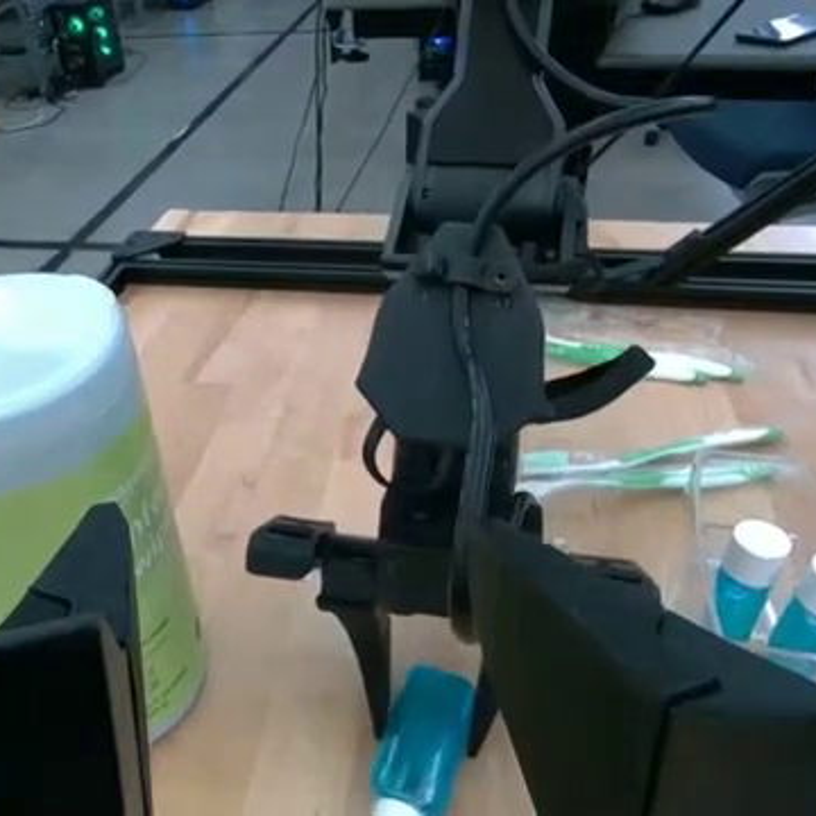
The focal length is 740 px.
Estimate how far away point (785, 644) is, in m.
0.326
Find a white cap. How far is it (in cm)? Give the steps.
Pixel: (758, 551)
Opposite edges: (741, 580), (770, 524)
Size in the image = √((770 - 741)² + (580 - 524)²) = 63 px
True size ≈ 2.8 cm
Distance = focal length × true size / size in the image = 740 × 2.8 / 63 = 32.9 cm
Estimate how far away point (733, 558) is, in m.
0.320
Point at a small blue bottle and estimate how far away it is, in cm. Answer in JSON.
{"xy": [812, 626], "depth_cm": 30.8}
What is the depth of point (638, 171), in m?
2.803
